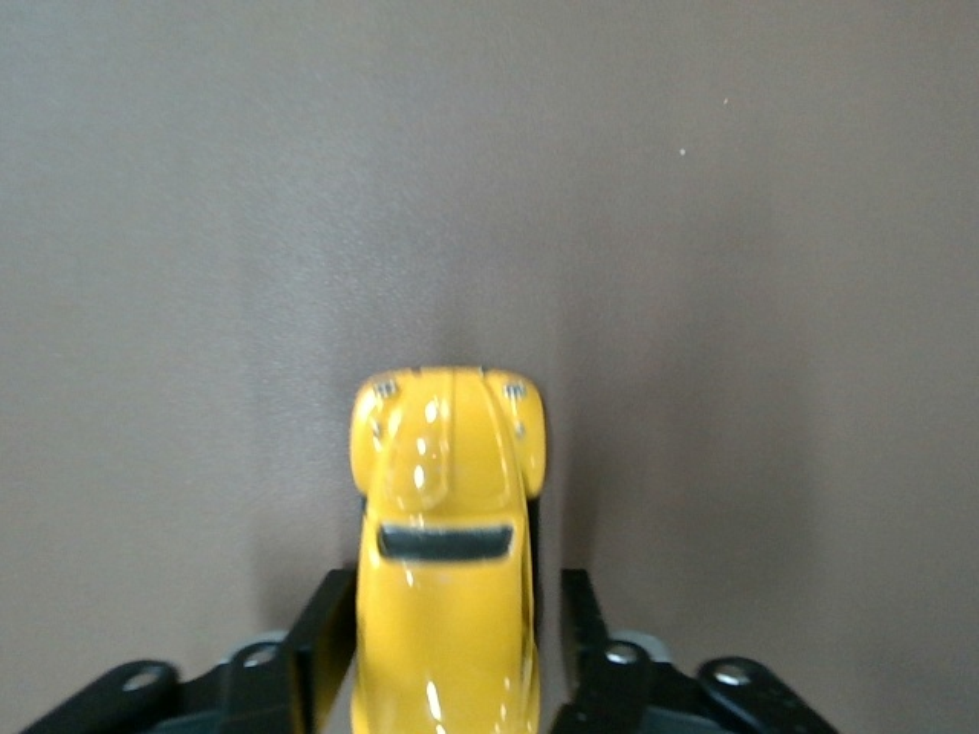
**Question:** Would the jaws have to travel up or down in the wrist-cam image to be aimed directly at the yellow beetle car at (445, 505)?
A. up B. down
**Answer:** A

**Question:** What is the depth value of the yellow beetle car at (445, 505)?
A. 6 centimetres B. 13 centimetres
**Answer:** B

